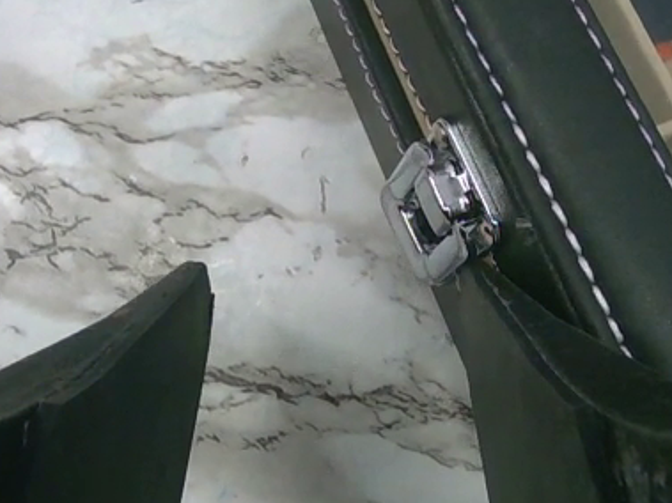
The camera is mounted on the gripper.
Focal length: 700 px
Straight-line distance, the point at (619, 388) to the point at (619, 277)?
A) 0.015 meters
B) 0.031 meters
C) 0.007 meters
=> B
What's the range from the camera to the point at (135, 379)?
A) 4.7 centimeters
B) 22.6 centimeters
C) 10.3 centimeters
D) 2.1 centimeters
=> C
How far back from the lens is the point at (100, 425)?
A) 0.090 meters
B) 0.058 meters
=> A
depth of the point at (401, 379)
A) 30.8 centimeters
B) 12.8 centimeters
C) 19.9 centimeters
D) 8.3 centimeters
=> C
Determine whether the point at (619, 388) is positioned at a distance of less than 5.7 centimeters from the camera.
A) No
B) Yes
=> A
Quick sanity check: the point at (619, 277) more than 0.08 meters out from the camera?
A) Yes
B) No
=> A
